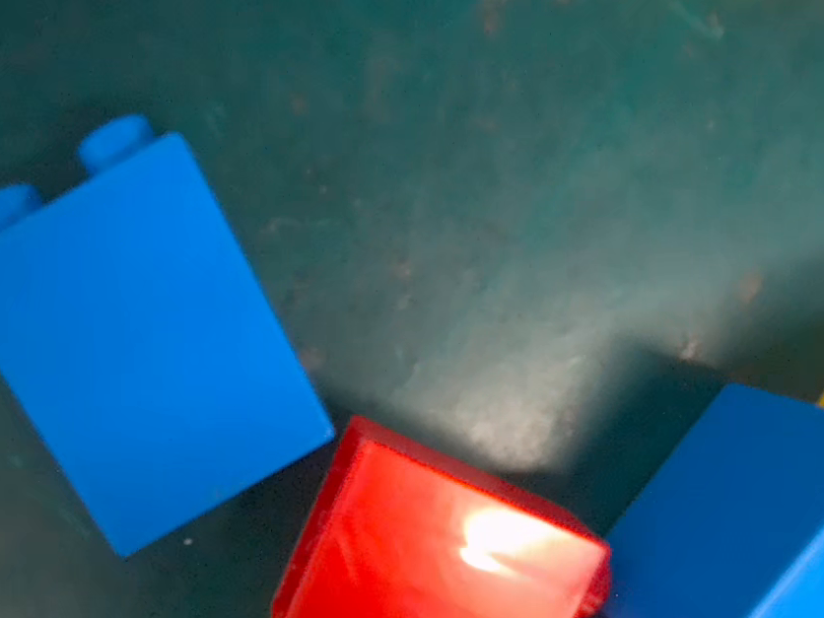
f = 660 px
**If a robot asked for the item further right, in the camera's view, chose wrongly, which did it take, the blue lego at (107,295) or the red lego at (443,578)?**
The blue lego.

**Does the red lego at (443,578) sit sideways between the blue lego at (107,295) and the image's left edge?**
No.

